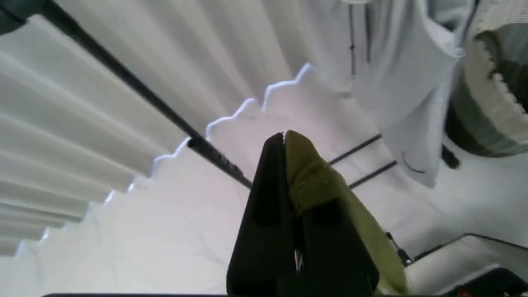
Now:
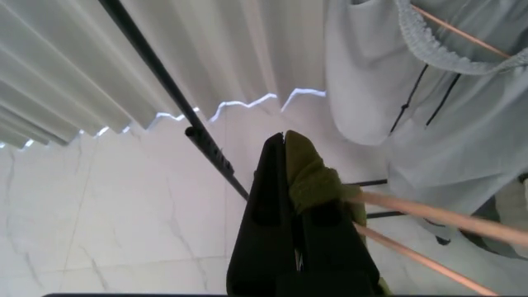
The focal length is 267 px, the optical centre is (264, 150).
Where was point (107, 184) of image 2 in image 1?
[132, 240]
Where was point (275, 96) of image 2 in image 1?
[253, 99]
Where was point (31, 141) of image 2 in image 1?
[48, 229]
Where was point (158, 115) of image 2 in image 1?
[156, 160]
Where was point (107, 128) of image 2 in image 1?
[114, 191]
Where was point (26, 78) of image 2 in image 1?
[25, 169]
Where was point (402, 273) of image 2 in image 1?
[430, 207]
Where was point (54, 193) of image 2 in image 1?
[86, 269]
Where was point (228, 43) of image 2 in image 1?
[193, 68]
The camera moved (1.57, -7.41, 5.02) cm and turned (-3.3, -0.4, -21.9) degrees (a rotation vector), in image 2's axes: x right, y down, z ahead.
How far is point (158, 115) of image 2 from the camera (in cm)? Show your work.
In image 1: (156, 160)
Lens distortion: small
Corrected for the turn = (156, 160) rotated by (3.3, 0.4, 21.9) degrees = (165, 104)
Parallax in y = 104 - 115 = -11 px
Pixels from centre = 104 - 150 = -46 px
Depth = (focal length * move down - pixels from centre * move ahead) / parallax = (267 * (-7.41) - (-46) * 5.02) / (-11) = (-1978.47 - (-230.92)) / (-11) = -1747.55 / (-11) = 158.9 cm
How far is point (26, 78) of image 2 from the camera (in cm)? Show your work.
In image 1: (25, 169)
Lens distortion: too large to triangulate
Estimated depth: about 113.2 cm
